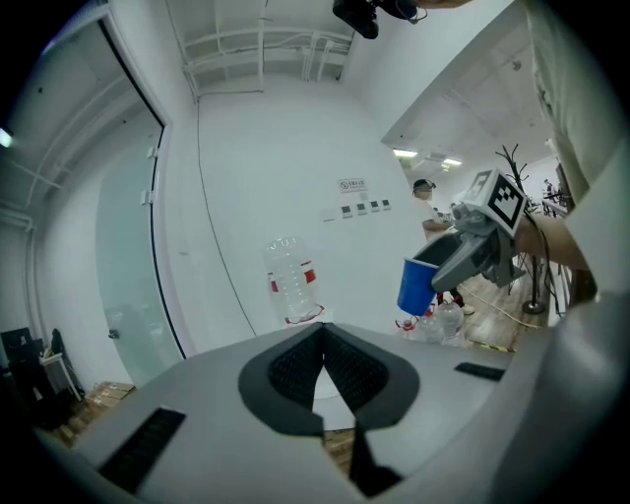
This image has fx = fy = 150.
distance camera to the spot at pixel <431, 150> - 2862 millimetres
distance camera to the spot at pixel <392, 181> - 1214 millimetres
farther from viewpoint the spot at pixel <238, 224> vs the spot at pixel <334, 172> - The spot at pixel <334, 172>
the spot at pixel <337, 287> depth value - 1001 millimetres
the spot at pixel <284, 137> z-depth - 1014 millimetres
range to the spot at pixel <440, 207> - 3759 millimetres
